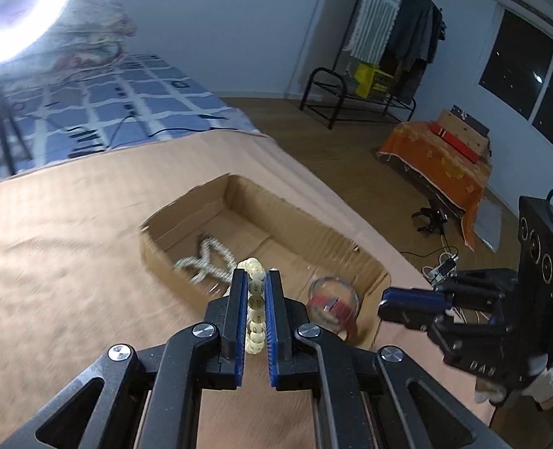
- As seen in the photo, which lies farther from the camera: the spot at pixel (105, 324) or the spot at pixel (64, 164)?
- The spot at pixel (64, 164).
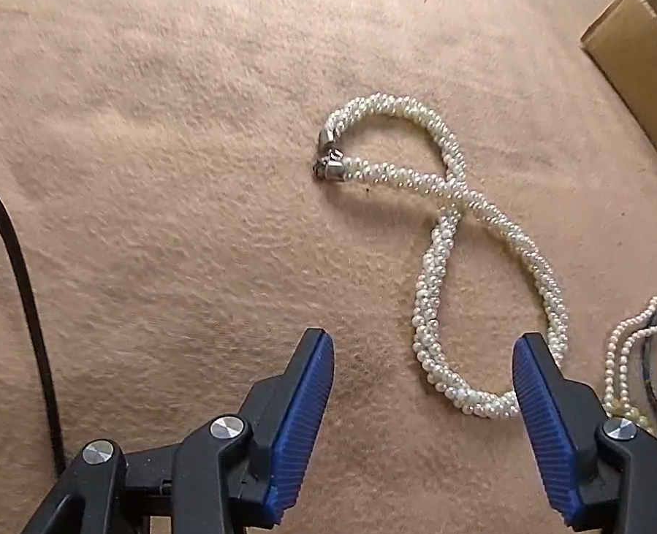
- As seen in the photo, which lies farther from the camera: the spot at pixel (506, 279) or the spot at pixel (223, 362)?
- The spot at pixel (506, 279).
